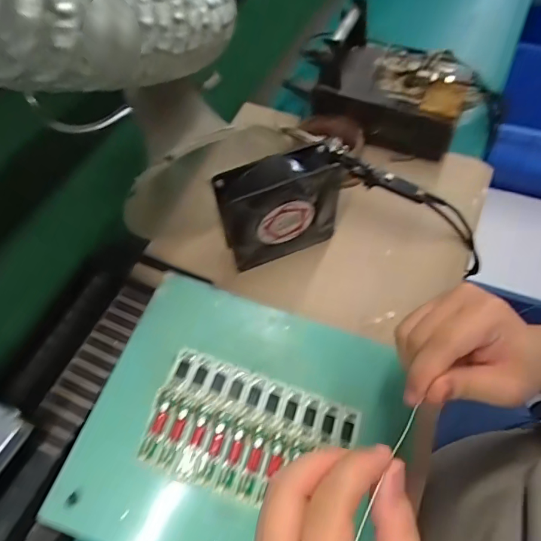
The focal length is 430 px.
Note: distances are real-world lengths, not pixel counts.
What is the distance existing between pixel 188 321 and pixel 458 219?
0.317 m

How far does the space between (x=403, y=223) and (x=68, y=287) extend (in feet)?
1.256

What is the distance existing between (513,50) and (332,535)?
1192 millimetres

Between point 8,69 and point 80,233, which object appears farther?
point 80,233

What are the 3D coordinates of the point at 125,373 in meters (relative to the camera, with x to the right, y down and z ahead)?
(-0.128, 0.091, 0.380)

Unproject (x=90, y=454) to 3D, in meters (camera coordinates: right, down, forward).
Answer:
(-0.142, 0.145, 0.343)

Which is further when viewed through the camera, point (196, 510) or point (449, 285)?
point (449, 285)

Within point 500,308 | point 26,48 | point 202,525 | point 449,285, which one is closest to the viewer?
point 26,48

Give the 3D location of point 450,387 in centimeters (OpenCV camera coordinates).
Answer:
(11.7, 7.6, 27.9)

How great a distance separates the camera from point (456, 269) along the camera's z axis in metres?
0.488

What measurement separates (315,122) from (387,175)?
146 mm

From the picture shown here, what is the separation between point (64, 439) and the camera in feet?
1.286

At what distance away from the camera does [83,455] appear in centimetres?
34.1

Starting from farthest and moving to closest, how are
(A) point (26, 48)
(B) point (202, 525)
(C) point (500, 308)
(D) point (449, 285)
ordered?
(D) point (449, 285) > (B) point (202, 525) > (C) point (500, 308) > (A) point (26, 48)

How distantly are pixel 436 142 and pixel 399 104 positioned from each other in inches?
2.60

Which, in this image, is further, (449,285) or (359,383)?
(449,285)

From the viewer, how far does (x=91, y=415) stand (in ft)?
1.177

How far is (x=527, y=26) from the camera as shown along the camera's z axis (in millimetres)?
988

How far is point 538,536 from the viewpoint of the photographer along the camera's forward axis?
0.278m

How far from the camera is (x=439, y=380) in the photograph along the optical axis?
0.278m

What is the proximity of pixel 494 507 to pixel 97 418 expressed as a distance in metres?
0.315

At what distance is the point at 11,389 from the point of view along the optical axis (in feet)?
1.379

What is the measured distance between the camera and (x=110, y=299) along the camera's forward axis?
464mm
